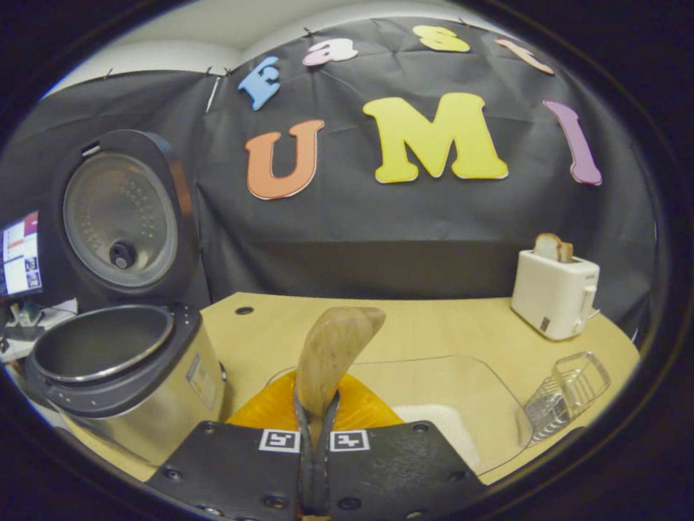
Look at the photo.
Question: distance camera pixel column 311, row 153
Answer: Measured from the camera, pixel column 311, row 153 is 69.4 cm away.

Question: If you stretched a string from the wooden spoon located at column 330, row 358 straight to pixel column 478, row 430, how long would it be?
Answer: Taking depth into account, the wooden spoon located at column 330, row 358 and pixel column 478, row 430 are 24.7 cm apart.

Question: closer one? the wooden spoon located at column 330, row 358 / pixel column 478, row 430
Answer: Out of the wooden spoon located at column 330, row 358 and pixel column 478, row 430, closest to the camera is the wooden spoon located at column 330, row 358.

